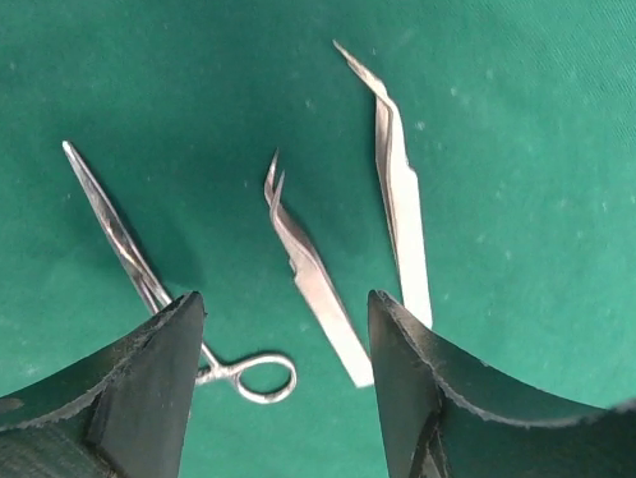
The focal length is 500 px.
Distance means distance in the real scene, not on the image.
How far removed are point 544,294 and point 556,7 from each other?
0.111 meters

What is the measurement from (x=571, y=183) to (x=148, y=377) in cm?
13.7

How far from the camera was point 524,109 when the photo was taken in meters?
0.137

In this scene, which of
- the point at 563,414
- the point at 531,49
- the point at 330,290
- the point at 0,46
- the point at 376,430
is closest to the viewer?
the point at 563,414

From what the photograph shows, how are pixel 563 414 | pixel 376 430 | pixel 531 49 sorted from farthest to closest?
pixel 376 430
pixel 531 49
pixel 563 414

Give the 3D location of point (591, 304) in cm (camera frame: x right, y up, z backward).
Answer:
(11.1, -2.7, -20.3)

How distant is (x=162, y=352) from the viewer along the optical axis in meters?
0.107

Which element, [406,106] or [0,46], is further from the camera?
[406,106]

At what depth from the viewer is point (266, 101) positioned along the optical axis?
121mm

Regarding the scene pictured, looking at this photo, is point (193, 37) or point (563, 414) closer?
point (563, 414)

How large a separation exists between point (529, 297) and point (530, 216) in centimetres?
4.1

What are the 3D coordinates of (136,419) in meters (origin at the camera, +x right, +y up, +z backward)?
(-0.033, -0.033, -0.091)

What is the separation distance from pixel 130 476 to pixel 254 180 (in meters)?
0.076

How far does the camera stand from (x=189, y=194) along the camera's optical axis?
13.3 centimetres

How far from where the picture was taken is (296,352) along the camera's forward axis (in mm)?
185

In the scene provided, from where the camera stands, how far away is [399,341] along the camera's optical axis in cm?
10.6

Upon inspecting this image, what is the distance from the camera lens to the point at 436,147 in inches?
5.50

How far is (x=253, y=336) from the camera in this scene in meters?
0.174

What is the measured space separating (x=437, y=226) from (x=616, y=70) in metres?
0.066

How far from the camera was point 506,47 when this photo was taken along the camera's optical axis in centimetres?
12.4

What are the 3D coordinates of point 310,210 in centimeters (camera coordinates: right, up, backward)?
(-0.2, 0.8, -14.5)

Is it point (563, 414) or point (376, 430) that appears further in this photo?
point (376, 430)
